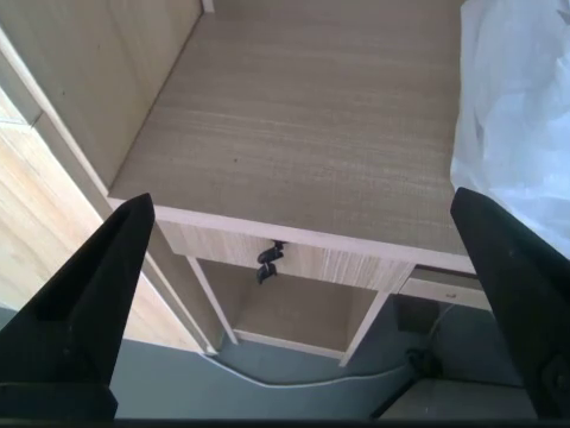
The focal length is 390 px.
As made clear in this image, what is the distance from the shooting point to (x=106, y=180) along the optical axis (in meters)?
0.39

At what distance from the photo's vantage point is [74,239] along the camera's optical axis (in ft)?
1.54

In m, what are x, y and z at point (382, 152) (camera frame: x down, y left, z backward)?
(-0.065, -0.104, -0.424)

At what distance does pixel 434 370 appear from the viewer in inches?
39.39

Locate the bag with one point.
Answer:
(550, 119)

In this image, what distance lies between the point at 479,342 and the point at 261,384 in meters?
0.58

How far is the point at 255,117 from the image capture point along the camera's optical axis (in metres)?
0.45

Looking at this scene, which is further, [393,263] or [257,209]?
[393,263]

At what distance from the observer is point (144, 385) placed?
97.6 centimetres

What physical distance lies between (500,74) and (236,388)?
2.971ft

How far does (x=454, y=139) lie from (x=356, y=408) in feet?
2.51

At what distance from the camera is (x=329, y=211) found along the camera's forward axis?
38.4cm

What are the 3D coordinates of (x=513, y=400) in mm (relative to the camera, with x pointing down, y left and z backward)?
(452, -554, -962)

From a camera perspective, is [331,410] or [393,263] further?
[331,410]

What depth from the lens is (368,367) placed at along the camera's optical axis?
3.293ft

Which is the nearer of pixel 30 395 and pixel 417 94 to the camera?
pixel 30 395

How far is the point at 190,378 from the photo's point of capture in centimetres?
98.8

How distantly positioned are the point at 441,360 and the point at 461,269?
749 millimetres
